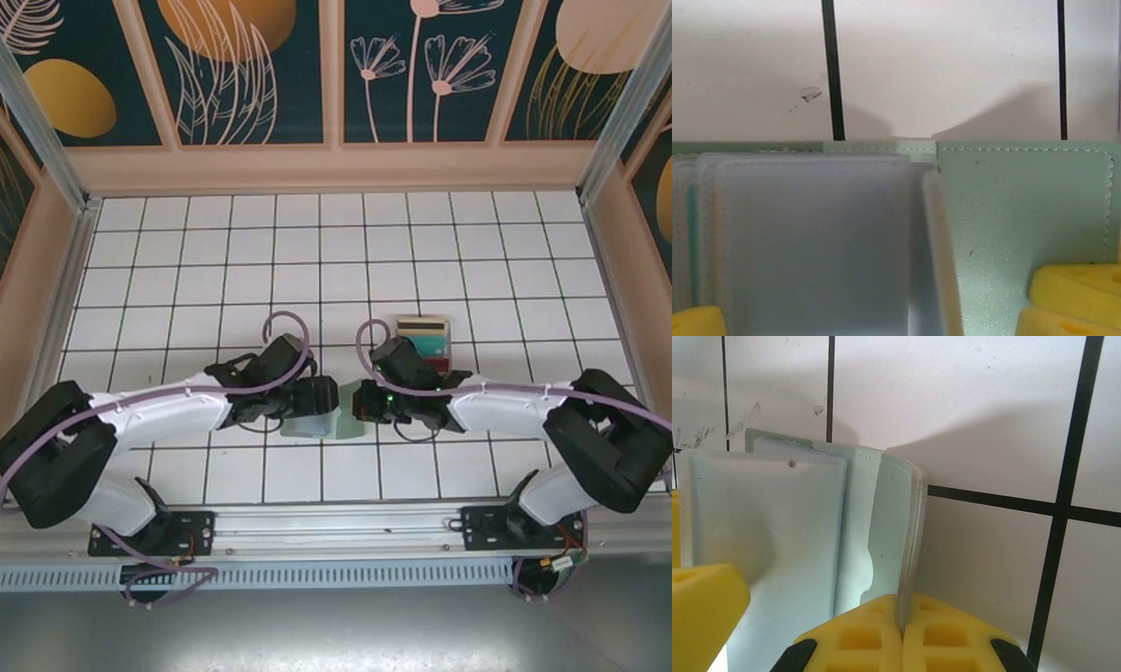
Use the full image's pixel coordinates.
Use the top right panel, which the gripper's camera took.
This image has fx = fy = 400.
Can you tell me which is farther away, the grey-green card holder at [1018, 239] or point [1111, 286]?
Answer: grey-green card holder at [1018, 239]
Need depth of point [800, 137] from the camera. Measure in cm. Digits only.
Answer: 11.9
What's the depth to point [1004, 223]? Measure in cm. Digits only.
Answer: 13.8
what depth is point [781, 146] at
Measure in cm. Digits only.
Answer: 11.6
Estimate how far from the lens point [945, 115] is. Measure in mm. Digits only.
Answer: 144
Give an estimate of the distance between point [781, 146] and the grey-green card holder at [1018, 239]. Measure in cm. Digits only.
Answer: 8.4
